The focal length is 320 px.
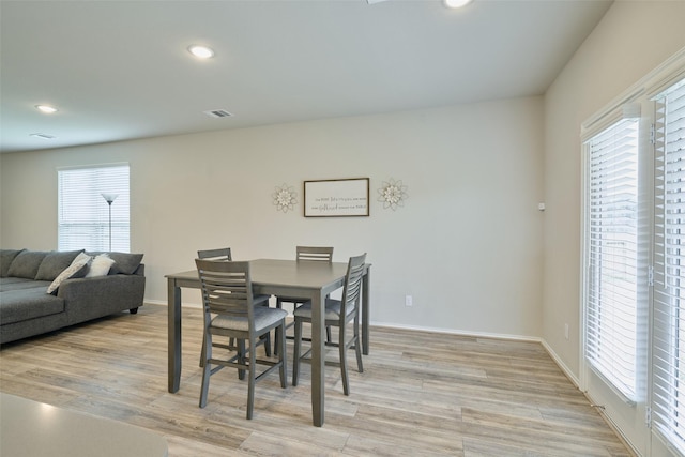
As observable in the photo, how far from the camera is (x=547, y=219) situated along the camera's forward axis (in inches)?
127

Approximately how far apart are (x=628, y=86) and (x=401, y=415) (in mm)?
2417

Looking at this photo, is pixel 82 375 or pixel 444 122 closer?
pixel 82 375

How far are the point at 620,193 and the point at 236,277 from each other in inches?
95.2

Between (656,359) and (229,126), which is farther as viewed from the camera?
(229,126)

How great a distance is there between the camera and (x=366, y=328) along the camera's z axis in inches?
120

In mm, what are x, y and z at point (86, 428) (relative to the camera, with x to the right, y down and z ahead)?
(-423, 330, 523)

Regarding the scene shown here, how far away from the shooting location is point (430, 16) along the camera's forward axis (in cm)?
209

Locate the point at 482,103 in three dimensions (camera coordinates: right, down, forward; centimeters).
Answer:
(155, -139, 351)

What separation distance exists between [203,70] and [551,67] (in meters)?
3.04

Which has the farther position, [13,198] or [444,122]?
[13,198]

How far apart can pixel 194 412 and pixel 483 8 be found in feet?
10.6

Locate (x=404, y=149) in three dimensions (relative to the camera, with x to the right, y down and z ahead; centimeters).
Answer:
(74, -95, 379)

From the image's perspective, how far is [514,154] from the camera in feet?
11.3

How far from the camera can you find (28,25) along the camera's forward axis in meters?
2.18

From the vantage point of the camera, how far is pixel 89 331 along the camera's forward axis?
3777 millimetres

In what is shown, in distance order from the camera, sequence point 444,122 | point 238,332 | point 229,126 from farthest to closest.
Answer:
point 229,126 > point 444,122 > point 238,332

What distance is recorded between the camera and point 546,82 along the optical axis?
3049 millimetres

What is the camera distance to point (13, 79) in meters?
2.96

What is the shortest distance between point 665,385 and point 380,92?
9.82ft

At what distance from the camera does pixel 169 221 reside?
4871mm

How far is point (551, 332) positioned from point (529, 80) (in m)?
2.43

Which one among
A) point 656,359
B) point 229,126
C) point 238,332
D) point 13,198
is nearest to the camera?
point 656,359
